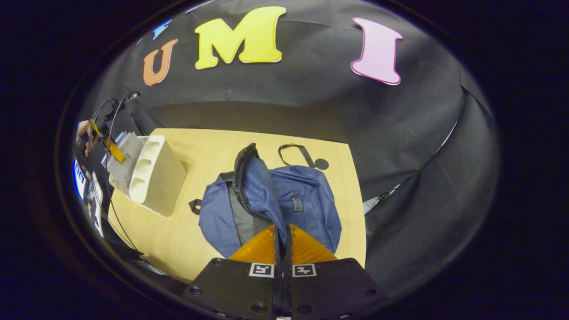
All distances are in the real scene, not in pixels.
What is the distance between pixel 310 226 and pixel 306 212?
0.044m

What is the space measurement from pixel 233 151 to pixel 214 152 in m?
0.085

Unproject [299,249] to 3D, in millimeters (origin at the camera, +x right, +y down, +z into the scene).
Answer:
(13, 65, 97)

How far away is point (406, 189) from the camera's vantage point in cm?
63.8

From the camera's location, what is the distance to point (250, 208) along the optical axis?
15.4 cm

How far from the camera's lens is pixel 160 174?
31.9 centimetres

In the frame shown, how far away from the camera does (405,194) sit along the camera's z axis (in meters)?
0.645

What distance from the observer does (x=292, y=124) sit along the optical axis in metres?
0.562

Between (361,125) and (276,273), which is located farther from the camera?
(361,125)

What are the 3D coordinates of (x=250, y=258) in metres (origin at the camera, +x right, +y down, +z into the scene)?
(-0.022, 0.066, 0.083)

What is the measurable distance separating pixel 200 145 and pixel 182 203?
0.329m

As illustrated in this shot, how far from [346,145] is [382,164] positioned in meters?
0.218

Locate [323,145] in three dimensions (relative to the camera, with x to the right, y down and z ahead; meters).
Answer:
(0.181, -0.142, 0.605)

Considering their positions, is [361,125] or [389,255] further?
[389,255]

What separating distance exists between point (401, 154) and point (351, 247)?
0.504 meters

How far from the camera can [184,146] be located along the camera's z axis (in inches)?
23.18

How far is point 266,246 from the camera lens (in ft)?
0.332

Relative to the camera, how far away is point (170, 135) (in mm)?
650

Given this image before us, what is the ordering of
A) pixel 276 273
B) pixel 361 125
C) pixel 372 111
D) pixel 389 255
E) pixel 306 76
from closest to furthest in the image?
pixel 276 273 < pixel 306 76 < pixel 372 111 < pixel 361 125 < pixel 389 255

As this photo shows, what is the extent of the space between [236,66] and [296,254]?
1.882ft

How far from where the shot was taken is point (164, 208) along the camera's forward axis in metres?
0.337

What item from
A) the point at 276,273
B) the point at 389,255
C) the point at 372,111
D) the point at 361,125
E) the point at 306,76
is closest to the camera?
the point at 276,273

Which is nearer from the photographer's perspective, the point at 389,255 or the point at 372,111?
the point at 372,111
